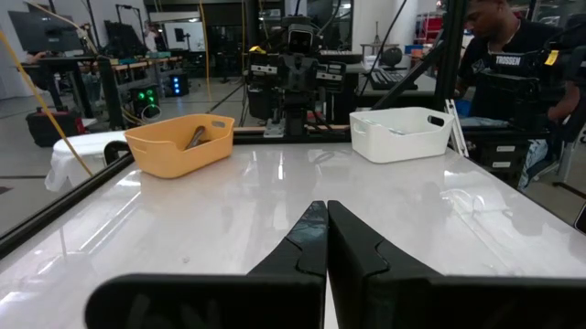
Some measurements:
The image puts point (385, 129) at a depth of 59 centimetres.
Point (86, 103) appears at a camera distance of 296 centimetres.
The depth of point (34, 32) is 262 centimetres.
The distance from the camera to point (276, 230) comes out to 42 centimetres.
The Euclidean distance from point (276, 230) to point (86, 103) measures 337 centimetres.
